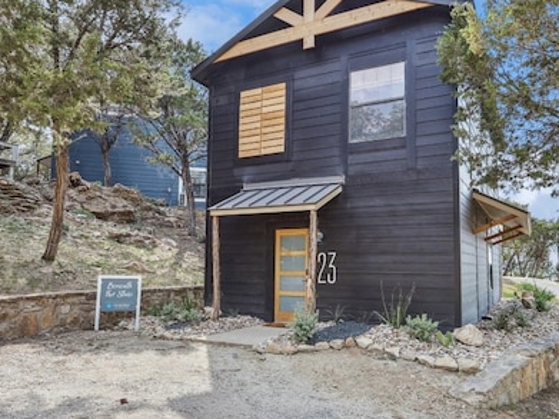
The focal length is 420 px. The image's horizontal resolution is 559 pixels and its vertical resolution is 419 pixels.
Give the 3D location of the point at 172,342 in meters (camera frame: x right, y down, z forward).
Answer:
(-1.69, 2.17, 7.04)

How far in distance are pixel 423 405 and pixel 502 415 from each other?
2.65 feet

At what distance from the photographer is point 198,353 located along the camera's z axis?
6.26 m

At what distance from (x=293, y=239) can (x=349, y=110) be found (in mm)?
2734

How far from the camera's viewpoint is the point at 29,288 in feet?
27.0

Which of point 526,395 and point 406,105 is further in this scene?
point 406,105

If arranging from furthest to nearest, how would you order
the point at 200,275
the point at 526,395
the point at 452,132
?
1. the point at 200,275
2. the point at 452,132
3. the point at 526,395

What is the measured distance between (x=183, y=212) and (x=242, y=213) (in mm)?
10650

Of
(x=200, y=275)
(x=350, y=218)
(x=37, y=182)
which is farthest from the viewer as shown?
(x=37, y=182)

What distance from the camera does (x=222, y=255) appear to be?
924 cm

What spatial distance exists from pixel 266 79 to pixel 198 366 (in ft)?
20.0

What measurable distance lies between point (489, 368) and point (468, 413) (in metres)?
1.04

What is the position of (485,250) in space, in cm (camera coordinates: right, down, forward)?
(483, 97, 910)

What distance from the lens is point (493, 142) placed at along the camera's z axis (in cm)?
563

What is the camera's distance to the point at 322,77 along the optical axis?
330 inches

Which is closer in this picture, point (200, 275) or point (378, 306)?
point (378, 306)

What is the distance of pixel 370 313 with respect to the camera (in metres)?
7.19

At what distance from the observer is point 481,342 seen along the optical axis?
5.70m

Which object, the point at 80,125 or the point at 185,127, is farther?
the point at 185,127

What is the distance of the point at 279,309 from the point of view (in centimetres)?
833

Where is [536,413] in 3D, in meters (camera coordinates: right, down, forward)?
(2.79, 2.23, 4.06)

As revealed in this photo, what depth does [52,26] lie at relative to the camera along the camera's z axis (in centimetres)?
997

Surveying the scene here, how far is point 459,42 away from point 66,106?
647cm
